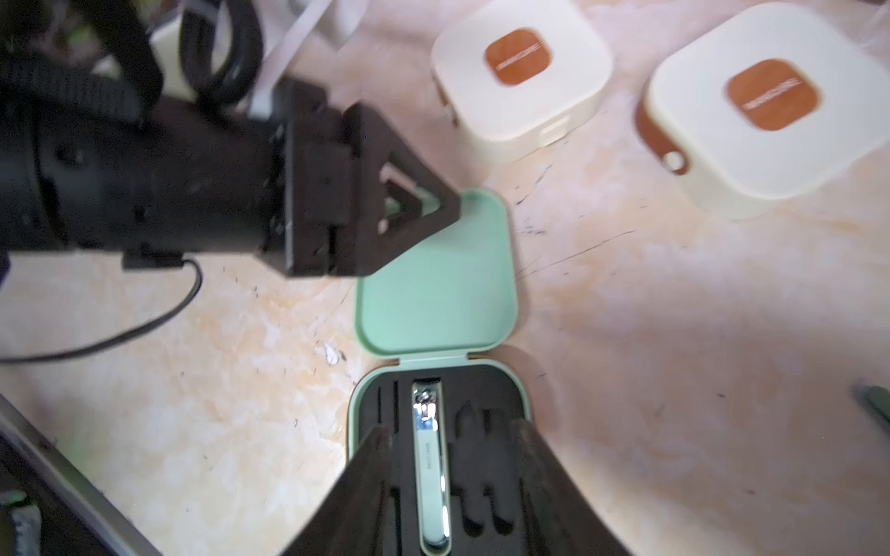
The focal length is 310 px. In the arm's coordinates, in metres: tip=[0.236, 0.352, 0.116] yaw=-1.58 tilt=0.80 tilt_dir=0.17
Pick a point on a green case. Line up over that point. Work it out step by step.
Green case: pixel (357, 409)
Spot straight below the gripper: (476, 420)
Offset right in the picture ≈ -0.075 m
Offset up in the picture ≈ 0.004 m
Picture right, in the arm's axes = (cos(yaw), sin(yaw)) = (cos(-1.58), sin(-1.58)) = (-0.009, -1.000)
Picture up, in the arm's axes = (-sin(yaw), cos(yaw)) = (1.000, -0.009)
Move = offset right × picture right + offset up × picture up = -0.075 × (-0.009, -1.000) + 0.004 × (1.000, -0.009) = (0.005, 0.075) m
Goal = tip + move = (0.236, 0.352) + (0.005, 0.075) = (0.241, 0.427) m
Length of the move = √(0.005² + 0.075²) = 0.075 m
Lined up to begin with (within 0.02 m)? 0.075 ≥ 0.02, so no
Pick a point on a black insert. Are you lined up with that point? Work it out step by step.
Black insert: pixel (481, 385)
Spot straight below the gripper: (476, 420)
Offset right in the picture ≈ 0.003 m
Offset up in the picture ≈ 0.018 m
Picture right, in the arm's axes = (cos(yaw), sin(yaw)) = (cos(-1.58), sin(-1.58)) = (-0.009, -1.000)
Picture up, in the arm's axes = (-sin(yaw), cos(yaw)) = (1.000, -0.009)
Move = offset right × picture right + offset up × picture up = 0.003 × (-0.009, -1.000) + 0.018 × (1.000, -0.009) = (0.018, -0.003) m
Goal = tip + move = (0.236, 0.352) + (0.018, -0.003) = (0.254, 0.349) m
Length of the move = √(0.018² + (-0.003)²) = 0.018 m
Lined up (within 0.02 m)? 0.018 < 0.02, so yes
